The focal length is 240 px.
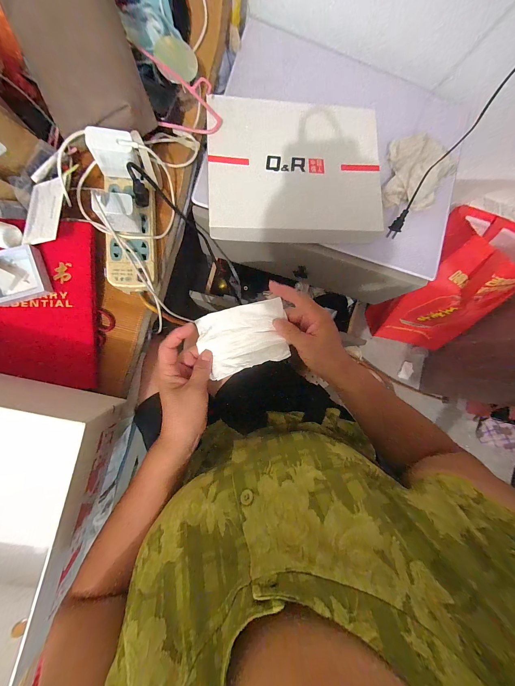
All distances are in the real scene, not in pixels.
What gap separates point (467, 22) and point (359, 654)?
2.843 ft

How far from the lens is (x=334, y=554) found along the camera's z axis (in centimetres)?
17.7

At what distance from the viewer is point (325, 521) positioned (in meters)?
0.19

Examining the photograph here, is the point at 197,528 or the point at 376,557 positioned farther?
the point at 197,528

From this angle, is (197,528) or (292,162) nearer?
(197,528)

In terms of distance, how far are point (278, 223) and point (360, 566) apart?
1.396ft

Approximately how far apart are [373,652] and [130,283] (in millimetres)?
447

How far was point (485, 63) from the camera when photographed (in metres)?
0.45

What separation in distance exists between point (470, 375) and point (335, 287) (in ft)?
2.10

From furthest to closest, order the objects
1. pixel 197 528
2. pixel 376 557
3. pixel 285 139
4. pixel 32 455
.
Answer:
pixel 32 455
pixel 285 139
pixel 197 528
pixel 376 557

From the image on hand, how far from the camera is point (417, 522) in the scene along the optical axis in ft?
0.58

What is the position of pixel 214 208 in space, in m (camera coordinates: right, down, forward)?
(-0.068, -0.215, 0.388)

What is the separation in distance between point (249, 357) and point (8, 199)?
16.14 inches

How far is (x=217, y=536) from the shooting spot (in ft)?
0.71

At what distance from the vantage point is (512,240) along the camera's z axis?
655 millimetres

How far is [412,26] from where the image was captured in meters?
0.48

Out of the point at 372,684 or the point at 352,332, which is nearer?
the point at 372,684

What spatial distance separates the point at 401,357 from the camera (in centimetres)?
92.7

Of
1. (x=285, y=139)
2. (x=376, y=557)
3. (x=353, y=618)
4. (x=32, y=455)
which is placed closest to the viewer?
(x=353, y=618)

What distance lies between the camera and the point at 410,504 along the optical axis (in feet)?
0.63

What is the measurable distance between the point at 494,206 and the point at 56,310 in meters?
1.10

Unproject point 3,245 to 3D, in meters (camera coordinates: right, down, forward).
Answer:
(-0.346, -0.133, 0.332)

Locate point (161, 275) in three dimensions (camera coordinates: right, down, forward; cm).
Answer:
(-16.6, -11.7, 42.2)
